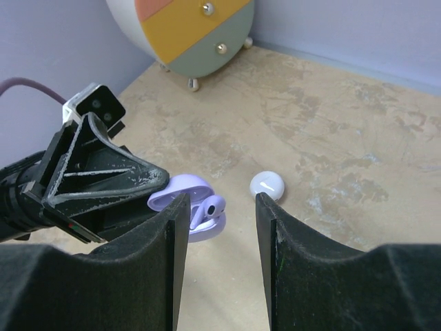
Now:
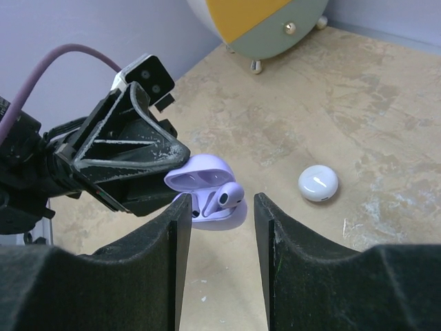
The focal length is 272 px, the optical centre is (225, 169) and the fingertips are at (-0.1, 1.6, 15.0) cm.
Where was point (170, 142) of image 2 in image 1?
[147, 167]
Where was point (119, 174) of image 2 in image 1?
[99, 203]
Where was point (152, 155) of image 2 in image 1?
[131, 181]
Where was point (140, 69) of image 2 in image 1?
[91, 100]
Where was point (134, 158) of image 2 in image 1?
[112, 187]
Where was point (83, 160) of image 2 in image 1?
[58, 195]
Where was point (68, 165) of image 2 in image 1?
[38, 203]
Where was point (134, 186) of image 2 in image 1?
[110, 214]
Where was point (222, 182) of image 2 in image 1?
[200, 197]
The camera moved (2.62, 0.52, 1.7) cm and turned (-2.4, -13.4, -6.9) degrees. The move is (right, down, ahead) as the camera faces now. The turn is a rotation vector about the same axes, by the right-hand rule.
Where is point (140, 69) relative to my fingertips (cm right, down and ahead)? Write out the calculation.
Same point in image 1: (91, 100)
Lens distortion: small
Without the rotation = (91, 100) rotated by (2.4, 13.4, 6.9) degrees = (171, 83)
Parallax in x = 171 - 140 = 31 px
Pixels from centre = 171 - 225 = -54 px
Depth = (focal length * move right - pixels from centre * move ahead) / parallax = (272 * 2.62 - (-54) * 1.7) / 31 = (712.64 - (-91.8)) / 31 = 804.44 / 31 = 25.9 cm
Right of the camera = (x - centre x) * depth / focal length = (140 - 225) * 25.9 / 272 = -8.1 cm
Down from the camera = (y - centre y) * depth / focal length = (69 - 169) * 25.9 / 272 = -9.5 cm
From the fingertips = (right, down, depth) - fingertips = (-8.1, -9.5, 25.9) - (-0.1, 1.6, 15.0) = (-8.0, -11.1, 10.9) cm
Would the fingertips close on that exact spot? no
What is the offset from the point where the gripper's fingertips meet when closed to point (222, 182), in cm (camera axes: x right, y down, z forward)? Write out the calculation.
Same point in image 1: (200, 197)
Lens distortion: small
Without the rotation = (200, 197) rotated by (2.4, 13.4, 6.9) degrees = (261, 186)
Parallax in x = 261 - 222 = 39 px
Pixels from centre = 261 - 225 = 36 px
Depth = (focal length * move right - pixels from centre * move ahead) / parallax = (272 * 2.62 - 36 * 1.7) / 39 = (712.64 - 61.2) / 39 = 651.44 / 39 = 16.7 cm
Right of the camera = (x - centre x) * depth / focal length = (222 - 225) * 16.7 / 272 = -0.2 cm
Down from the camera = (y - centre y) * depth / focal length = (182 - 169) * 16.7 / 272 = 0.8 cm
From the fingertips = (right, down, depth) - fingertips = (-0.2, 0.8, 16.7) - (-0.1, 1.6, 15.0) = (-0.1, -0.8, 1.7) cm
Would the fingertips close on that exact spot? no
